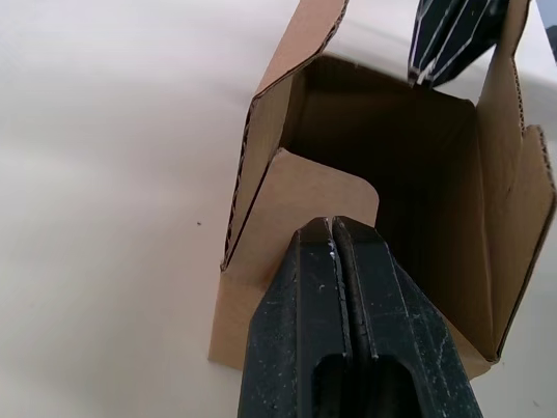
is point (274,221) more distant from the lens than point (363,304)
yep
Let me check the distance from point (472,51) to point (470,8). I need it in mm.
My estimate is 13 millimetres.
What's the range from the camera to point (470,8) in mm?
Estimated at 123 millimetres.
